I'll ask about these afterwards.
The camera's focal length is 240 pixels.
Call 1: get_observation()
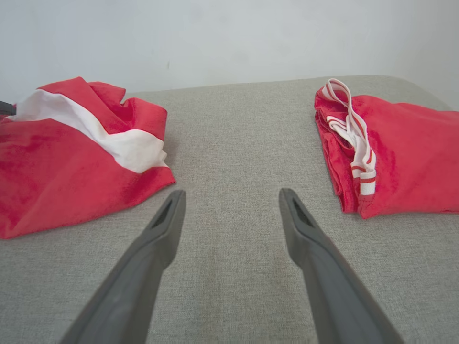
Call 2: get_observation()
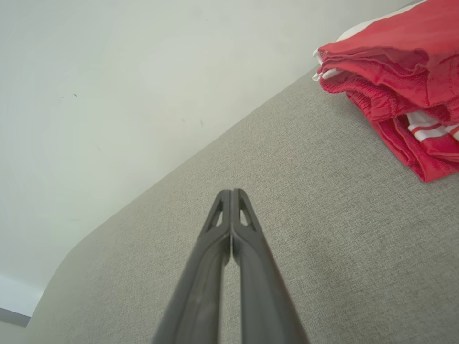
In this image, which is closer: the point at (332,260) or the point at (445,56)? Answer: The point at (445,56)
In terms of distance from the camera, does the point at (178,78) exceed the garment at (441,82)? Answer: Yes
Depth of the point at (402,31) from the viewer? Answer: 18.2 cm
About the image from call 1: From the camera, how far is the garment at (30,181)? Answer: 22.0 cm
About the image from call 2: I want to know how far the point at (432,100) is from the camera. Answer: 14.1 cm
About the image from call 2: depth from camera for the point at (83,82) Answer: 57.0 cm
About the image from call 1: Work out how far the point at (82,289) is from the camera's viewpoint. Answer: 17.7 cm
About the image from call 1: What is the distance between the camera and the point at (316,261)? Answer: 7.1 cm
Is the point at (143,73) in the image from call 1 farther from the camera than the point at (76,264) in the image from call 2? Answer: Yes
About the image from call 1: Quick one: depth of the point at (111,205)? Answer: 21.1 cm
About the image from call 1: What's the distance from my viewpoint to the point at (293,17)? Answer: 51.5 cm
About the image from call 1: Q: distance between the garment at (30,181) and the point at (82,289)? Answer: 11.8 cm
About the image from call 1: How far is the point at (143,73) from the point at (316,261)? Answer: 63.4 cm
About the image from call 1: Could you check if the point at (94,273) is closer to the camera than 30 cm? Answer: Yes
